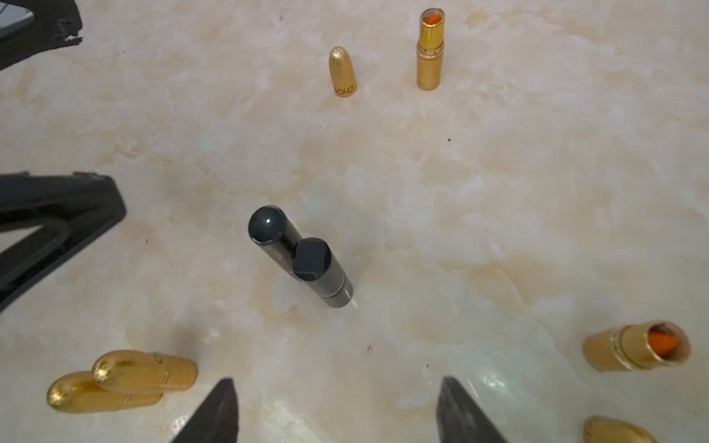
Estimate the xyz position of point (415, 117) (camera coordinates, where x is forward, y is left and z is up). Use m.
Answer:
(0.280, -0.046, 0.076)

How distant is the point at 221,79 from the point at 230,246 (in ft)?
0.501

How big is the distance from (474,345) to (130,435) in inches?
8.44

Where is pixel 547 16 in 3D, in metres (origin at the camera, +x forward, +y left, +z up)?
(0.297, -0.157, 0.157)

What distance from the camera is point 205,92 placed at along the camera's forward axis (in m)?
0.320

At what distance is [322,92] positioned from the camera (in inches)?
11.86

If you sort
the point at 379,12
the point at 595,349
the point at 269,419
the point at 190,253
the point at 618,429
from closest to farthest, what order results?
the point at 618,429
the point at 595,349
the point at 269,419
the point at 190,253
the point at 379,12

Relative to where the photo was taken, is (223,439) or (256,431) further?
(256,431)

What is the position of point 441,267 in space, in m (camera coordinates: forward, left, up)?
(0.238, -0.054, -0.026)

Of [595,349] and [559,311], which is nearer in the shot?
[595,349]

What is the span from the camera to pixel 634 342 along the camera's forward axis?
6.57 inches

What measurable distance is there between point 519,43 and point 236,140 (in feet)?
0.788

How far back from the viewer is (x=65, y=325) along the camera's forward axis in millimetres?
259

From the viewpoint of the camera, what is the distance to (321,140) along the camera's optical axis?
11.19 inches

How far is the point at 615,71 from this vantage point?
0.271 m

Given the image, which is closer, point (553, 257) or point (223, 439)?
point (223, 439)

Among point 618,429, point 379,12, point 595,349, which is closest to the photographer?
point 618,429

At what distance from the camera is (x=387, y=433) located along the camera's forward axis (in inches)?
8.30

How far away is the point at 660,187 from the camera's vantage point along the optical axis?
0.239 metres

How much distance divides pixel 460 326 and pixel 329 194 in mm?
119

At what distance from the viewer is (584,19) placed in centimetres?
29.1

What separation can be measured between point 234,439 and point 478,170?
0.712 ft

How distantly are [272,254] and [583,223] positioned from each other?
0.191 m
